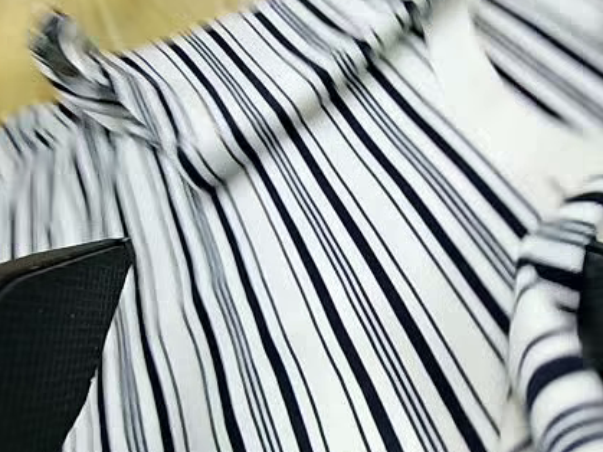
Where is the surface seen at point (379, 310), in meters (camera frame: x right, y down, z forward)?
(0.021, 0.023, 0.119)

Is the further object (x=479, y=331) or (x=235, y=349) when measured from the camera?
(x=235, y=349)

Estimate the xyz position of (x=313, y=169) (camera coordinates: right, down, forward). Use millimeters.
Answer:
(4, -20, 155)

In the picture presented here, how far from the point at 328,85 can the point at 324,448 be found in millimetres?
124

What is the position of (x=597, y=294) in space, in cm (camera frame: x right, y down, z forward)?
(5.5, 1.3, 7.6)

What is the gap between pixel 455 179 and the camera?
0.410ft

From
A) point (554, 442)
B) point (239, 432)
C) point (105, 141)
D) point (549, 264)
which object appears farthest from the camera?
point (105, 141)

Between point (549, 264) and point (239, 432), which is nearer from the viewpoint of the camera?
point (549, 264)

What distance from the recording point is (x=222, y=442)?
0.124 metres

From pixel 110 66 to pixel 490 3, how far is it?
18.3 cm

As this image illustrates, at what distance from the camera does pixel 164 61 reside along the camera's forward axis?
0.724 ft

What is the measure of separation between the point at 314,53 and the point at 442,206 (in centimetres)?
9.0

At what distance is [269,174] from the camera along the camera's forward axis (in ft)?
0.537

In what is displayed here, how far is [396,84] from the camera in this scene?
0.506ft

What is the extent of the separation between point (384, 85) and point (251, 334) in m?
0.098

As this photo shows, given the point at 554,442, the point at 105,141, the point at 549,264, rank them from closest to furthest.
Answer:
the point at 554,442
the point at 549,264
the point at 105,141

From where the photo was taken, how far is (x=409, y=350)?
0.361 feet

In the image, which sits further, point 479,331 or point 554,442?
point 479,331

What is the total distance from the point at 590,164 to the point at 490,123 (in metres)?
0.032

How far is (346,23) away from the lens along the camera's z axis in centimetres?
17.7

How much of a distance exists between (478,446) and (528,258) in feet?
0.146

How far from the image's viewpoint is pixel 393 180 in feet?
0.446

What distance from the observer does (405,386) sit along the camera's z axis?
0.351 feet
